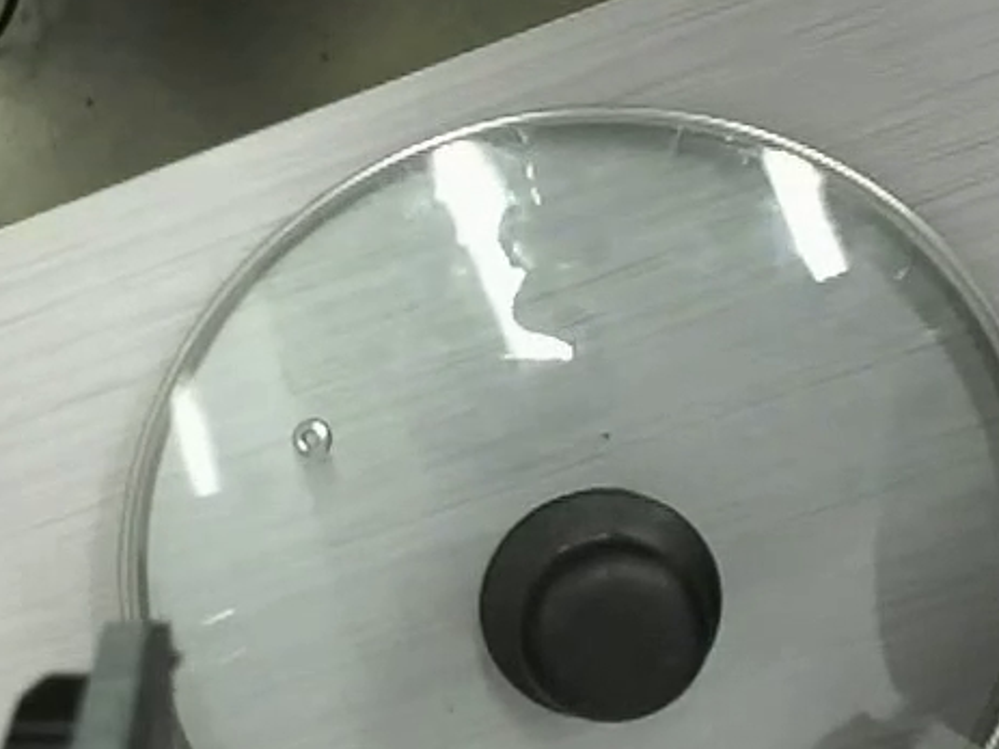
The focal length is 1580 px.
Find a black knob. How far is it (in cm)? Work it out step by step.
Position in the image: (600, 581)
Edge pixels: (484, 574), (714, 632)
Apparent size = √((714 − 484)² + (632 − 574)²) = 237 px
Physical size ≈ 6.1 cm
Distance = focal length × physical size / apparent size = 1580 × 6.1 / 237 = 40.7 cm
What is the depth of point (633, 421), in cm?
42.6
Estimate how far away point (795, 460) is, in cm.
42.6
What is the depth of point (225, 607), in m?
0.445
